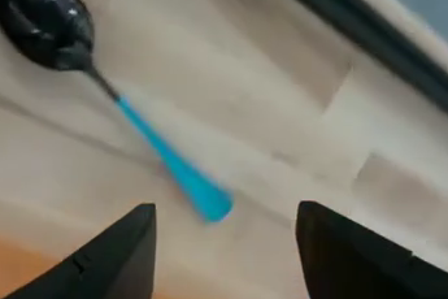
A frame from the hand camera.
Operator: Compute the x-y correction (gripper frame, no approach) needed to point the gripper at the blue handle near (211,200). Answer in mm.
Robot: Right 3 millimetres / down 76 millimetres.
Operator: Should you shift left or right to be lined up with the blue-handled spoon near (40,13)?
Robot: Left.
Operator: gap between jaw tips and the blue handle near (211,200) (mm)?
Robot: 174 millimetres.
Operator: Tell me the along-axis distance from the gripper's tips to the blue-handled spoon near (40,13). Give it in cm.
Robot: 13.2 centimetres.
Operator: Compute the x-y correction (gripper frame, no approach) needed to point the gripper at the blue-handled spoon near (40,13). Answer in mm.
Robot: Left 89 millimetres / up 45 millimetres.
